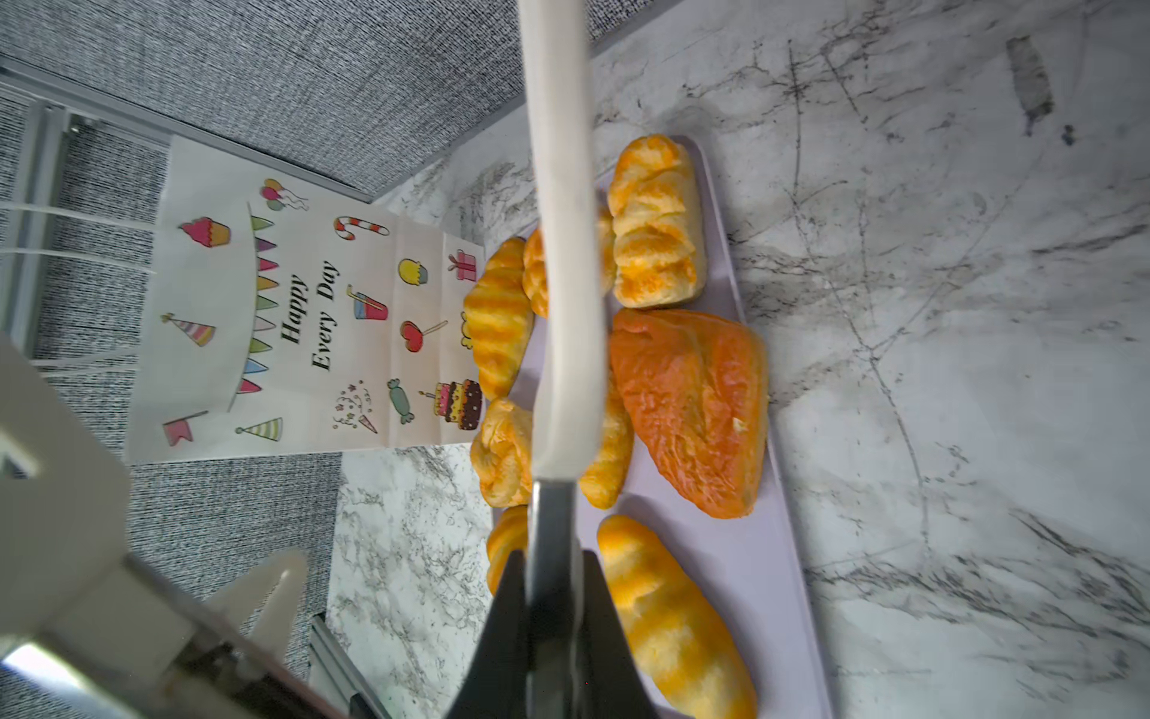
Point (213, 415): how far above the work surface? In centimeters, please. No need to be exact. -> 23 centimeters
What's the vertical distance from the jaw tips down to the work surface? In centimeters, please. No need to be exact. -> 20 centimeters
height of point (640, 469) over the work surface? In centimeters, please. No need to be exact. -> 0 centimeters
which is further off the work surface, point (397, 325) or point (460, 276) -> point (397, 325)
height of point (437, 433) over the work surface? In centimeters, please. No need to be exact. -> 6 centimeters
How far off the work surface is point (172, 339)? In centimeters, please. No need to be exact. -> 26 centimeters
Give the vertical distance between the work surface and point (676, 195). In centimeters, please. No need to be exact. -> 4 centimeters
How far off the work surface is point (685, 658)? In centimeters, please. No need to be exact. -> 3 centimeters
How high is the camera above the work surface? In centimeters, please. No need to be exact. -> 27 centimeters
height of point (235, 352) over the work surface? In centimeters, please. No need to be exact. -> 22 centimeters
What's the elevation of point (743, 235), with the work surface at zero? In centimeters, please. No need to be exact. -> 0 centimeters
